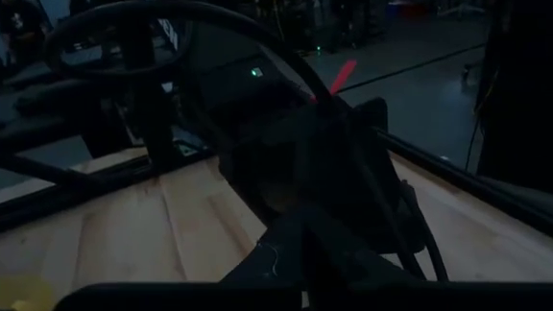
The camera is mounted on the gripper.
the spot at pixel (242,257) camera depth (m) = 0.4
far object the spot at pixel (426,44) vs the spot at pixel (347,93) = spot at pixel (426,44)
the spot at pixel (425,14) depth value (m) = 5.3
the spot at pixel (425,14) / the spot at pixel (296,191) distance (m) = 6.2
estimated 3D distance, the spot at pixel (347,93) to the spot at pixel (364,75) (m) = 0.5
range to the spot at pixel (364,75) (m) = 3.4
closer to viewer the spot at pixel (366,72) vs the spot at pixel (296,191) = spot at pixel (296,191)
